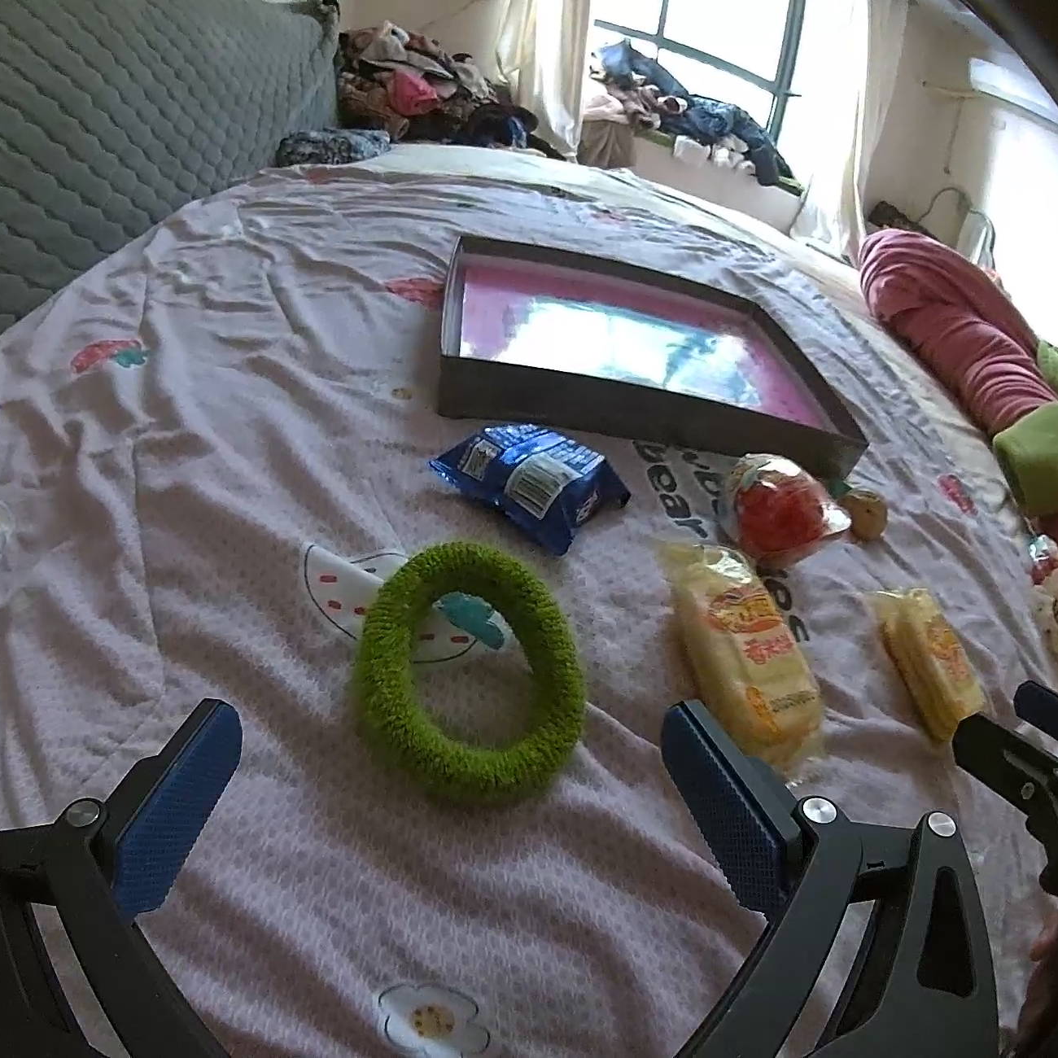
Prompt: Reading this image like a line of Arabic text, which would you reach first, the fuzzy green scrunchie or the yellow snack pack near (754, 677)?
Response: the yellow snack pack

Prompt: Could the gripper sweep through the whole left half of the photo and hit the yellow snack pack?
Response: no

